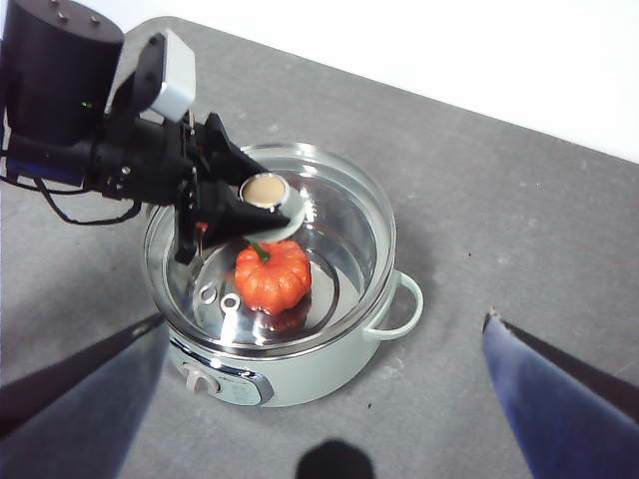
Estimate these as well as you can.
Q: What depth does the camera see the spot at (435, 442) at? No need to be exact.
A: Around 45 centimetres.
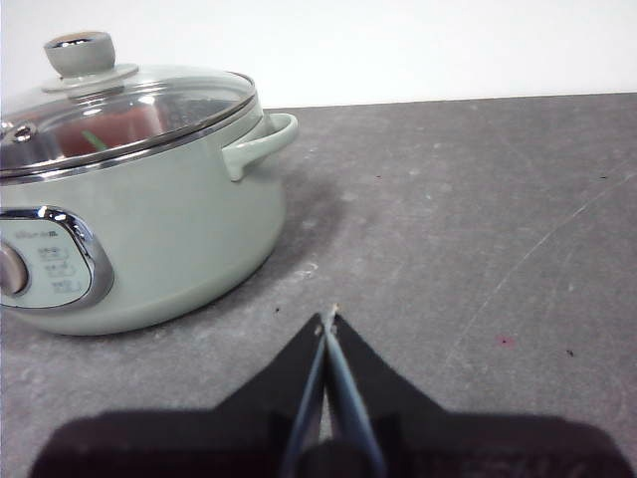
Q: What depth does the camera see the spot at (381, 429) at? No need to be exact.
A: Around 7 centimetres.
